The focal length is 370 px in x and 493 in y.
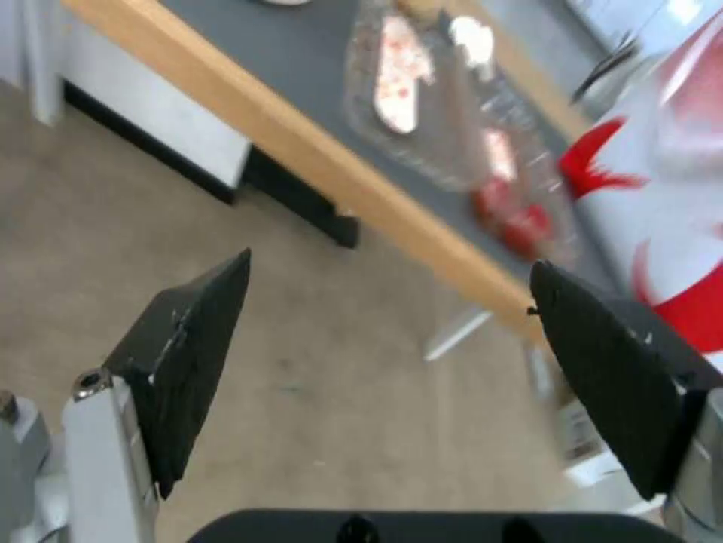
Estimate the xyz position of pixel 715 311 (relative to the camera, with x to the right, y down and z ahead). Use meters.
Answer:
(0.331, 0.027, 0.337)

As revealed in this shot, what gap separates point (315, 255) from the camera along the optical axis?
4.183ft

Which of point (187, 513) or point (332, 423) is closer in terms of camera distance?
point (187, 513)

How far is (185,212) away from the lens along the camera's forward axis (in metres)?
1.051

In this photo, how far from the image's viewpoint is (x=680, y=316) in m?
0.358

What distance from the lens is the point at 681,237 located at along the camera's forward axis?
1.168 feet

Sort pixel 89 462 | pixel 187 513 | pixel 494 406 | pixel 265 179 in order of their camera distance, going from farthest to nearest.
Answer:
pixel 494 406, pixel 265 179, pixel 187 513, pixel 89 462

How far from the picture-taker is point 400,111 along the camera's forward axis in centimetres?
27.2

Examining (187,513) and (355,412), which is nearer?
(187,513)

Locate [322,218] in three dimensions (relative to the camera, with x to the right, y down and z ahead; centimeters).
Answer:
(-13.5, -14.9, 131.9)

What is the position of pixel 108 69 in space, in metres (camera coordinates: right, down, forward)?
(-0.662, -0.402, 0.952)

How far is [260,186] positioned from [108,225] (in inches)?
18.11

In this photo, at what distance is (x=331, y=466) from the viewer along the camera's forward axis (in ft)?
3.287

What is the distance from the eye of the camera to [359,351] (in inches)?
48.27

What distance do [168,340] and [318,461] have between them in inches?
38.47

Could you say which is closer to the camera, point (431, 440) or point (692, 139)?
point (692, 139)

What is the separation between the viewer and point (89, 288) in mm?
832

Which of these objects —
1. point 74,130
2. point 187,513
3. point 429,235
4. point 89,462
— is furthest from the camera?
point 74,130

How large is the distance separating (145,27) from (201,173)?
991 millimetres

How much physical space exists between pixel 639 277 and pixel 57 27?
1225 mm

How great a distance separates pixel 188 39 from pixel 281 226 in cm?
105.6

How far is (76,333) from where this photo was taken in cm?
78.1

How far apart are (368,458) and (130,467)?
108.8cm
